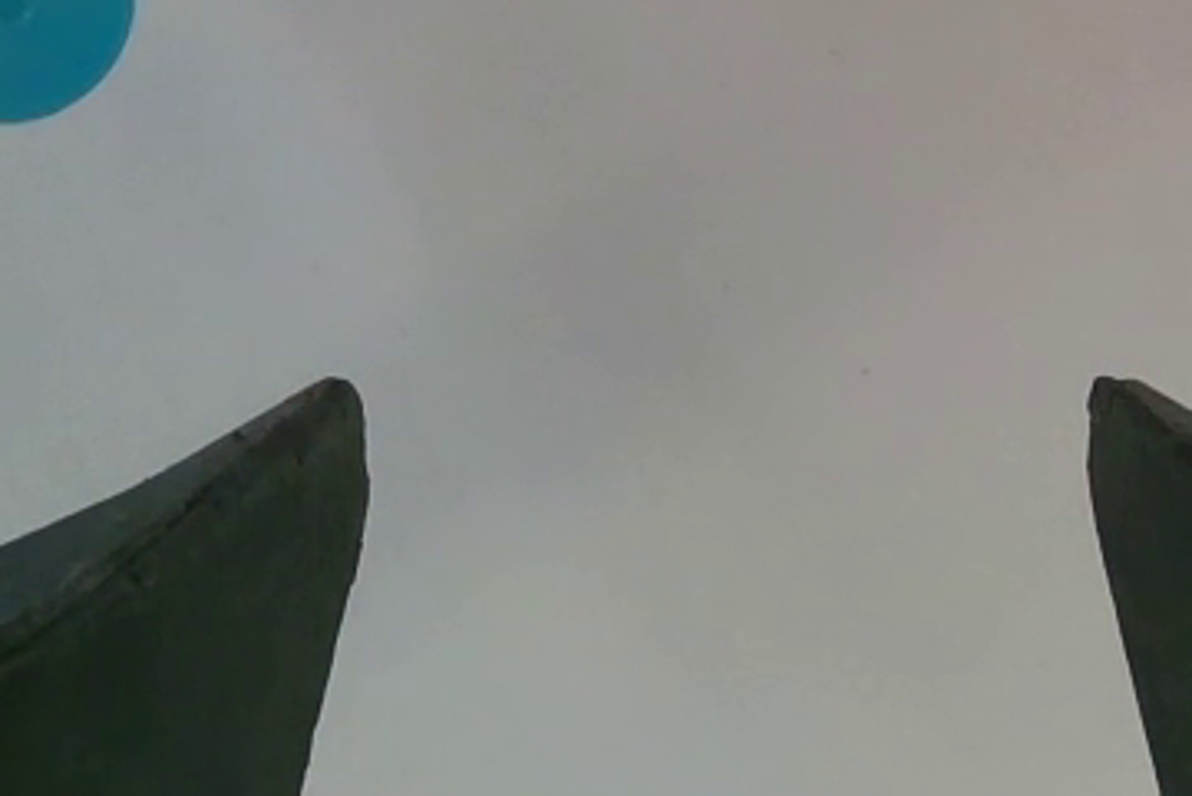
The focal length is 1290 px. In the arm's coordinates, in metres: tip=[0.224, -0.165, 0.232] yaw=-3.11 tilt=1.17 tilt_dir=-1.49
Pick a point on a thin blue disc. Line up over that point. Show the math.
Thin blue disc: at (18, 67)
Where the gripper would land: (825, 546)
Offset right in the picture ≈ -0.267 m
Offset up in the picture ≈ 0.160 m
Picture right, in the arm's axes = (cos(yaw), sin(yaw)) = (cos(-3.11), sin(-3.11)) = (-1.000, -0.032)
Picture up, in the arm's axes = (-sin(yaw), cos(yaw)) = (0.032, -1.000)
Move = offset right × picture right + offset up × picture up = -0.267 × (-1.000, -0.032) + 0.160 × (0.032, -1.000) = (0.272, -0.151) m
New position = tip + move = (0.224, -0.165) + (0.272, -0.151) = (0.496, -0.316) m
Distance to move = √(0.272² + (-0.151)²) = 0.311 m
Lined up already (within 0.02 m)? 0.311 ≥ 0.02, so no
